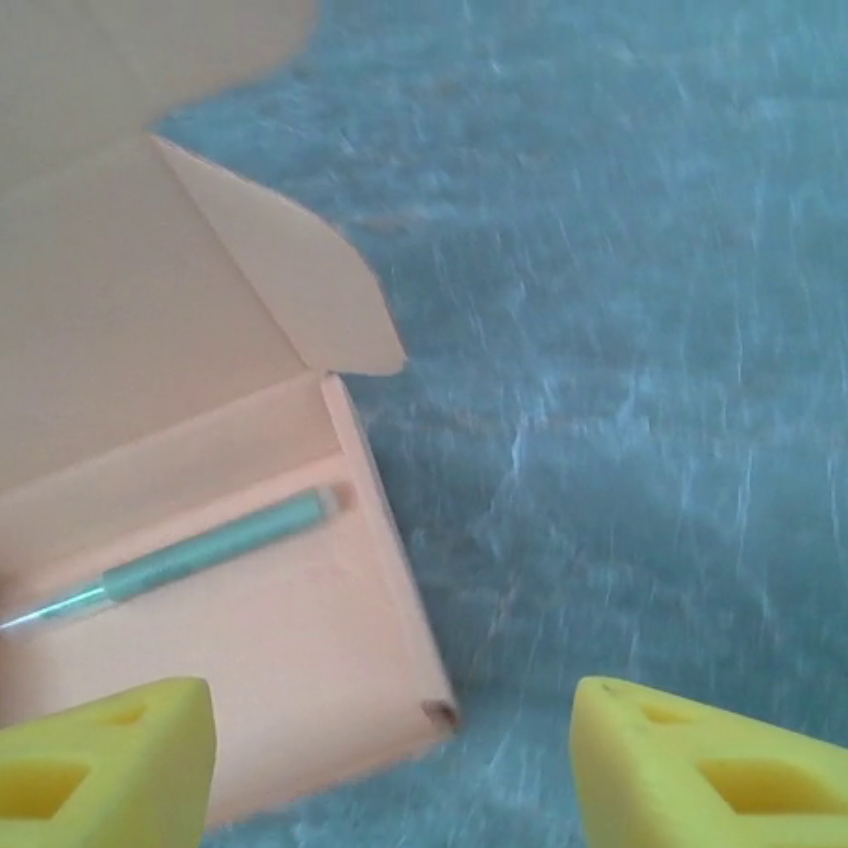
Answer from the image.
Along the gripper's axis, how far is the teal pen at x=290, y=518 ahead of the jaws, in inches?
Roughly 5.4 inches.
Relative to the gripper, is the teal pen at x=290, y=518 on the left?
Yes.
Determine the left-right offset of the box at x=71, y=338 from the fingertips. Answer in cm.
7.7 centimeters to the left.
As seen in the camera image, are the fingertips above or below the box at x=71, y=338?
Below.
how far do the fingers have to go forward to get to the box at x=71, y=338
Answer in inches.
Roughly 3.9 inches.
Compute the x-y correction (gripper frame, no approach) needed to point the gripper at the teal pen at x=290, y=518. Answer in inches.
1.3 inches to the left, then 2.2 inches down.
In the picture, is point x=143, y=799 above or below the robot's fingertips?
Below.
